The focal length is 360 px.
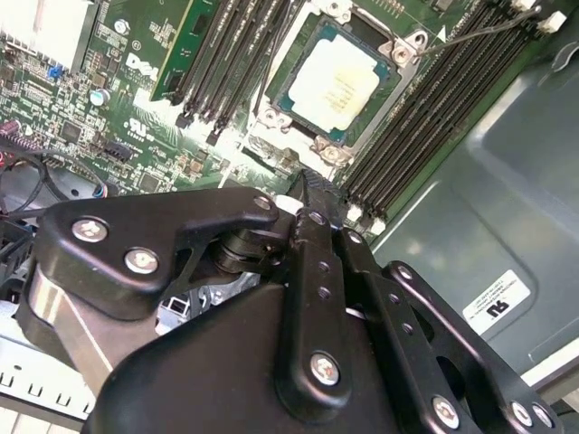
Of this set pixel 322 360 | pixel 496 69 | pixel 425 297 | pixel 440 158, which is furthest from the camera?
pixel 440 158

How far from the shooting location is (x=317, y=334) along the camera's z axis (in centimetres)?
6.8

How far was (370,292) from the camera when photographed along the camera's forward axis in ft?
0.312

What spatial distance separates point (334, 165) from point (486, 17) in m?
0.117

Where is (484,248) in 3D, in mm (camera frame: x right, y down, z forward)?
(97, 16, 176)

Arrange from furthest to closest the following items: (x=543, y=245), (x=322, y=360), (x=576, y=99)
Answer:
(x=576, y=99) > (x=543, y=245) > (x=322, y=360)

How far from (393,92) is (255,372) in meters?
0.197

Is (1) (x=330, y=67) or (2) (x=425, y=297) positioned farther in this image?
(1) (x=330, y=67)

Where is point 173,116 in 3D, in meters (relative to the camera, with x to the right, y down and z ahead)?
(-0.073, -0.063, 0.228)

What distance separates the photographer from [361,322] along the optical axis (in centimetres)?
9.1

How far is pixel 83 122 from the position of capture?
0.231 meters

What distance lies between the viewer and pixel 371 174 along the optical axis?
0.241 meters

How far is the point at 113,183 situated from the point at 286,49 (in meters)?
0.150

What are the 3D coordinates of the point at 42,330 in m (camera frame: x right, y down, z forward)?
(-0.051, 0.024, 0.074)

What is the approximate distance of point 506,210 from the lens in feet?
0.574

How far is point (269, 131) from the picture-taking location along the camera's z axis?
0.225 m

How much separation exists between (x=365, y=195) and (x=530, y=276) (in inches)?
4.72

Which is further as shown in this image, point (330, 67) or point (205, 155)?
point (205, 155)

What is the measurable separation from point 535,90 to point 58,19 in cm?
26.8

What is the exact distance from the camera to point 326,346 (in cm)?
6.7

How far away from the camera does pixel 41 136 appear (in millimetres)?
237

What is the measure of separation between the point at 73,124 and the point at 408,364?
246 mm

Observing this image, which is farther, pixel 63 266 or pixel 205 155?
pixel 205 155
